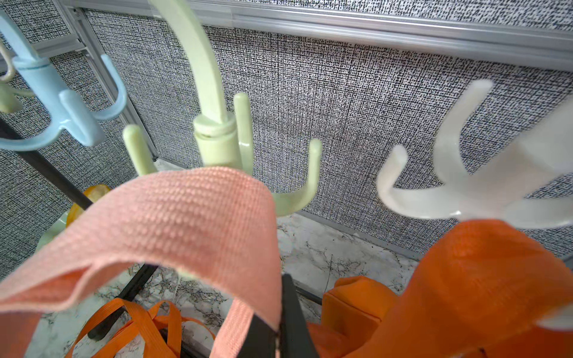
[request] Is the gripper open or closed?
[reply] It cannot be determined, because no gripper fingers are clearly visible in the photo.
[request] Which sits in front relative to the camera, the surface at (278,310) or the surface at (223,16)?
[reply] the surface at (278,310)
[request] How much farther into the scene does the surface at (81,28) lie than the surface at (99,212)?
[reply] 441 mm
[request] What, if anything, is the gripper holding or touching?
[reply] The gripper's contact point is not clearly visible, so it cannot be determined whether it is holding or touching anything.
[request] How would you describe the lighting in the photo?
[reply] Bright and fairly even.
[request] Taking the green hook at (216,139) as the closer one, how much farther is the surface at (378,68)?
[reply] 251 mm
